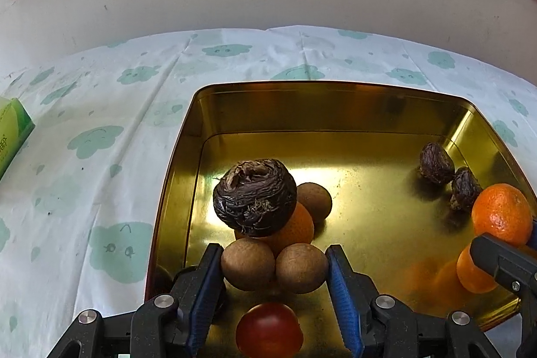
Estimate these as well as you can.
> Does the dark wrinkled fruit at column 254, row 199 stretch wider than 0.6 inches? True or false?
True
> Determine the distance from the dark wrinkled fruit at column 254, row 199 to the gold metal tray at column 354, row 139.
Just about 5.5 inches.
> What is the depth value of the dark wrinkled fruit at column 254, row 199?
4.3 inches from the camera.
